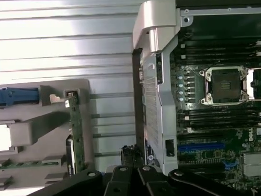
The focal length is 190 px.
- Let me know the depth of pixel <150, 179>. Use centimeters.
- It's 9.9 centimeters away.
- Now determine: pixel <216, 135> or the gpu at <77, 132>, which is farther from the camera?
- Pixel <216, 135> is farther.
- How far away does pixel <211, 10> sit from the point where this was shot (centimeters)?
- About 21.7 centimeters from the camera.
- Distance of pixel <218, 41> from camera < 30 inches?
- Yes
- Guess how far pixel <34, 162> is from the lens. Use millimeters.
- Around 353 millimeters.
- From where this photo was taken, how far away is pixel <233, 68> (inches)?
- It's 14.6 inches away.
